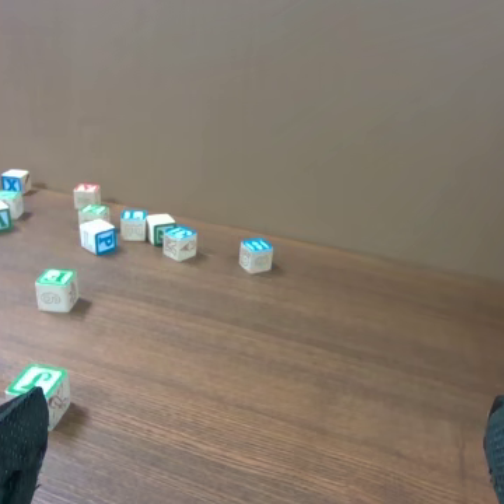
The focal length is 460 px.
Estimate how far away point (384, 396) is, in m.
0.378
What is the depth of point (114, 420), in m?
0.324
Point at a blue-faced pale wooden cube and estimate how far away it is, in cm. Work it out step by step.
Location: (95, 231)
Opposite edges: (80, 240), (115, 235)
Size in the image = sqrt((115 - 80)^2 + (240 - 235)^2) = 35 px
Physical size ≈ 4.2 cm
Depth = focal length * physical size / size in the image = 460 * 4.2 / 35 = 55.2 cm
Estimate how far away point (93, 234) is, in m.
0.538
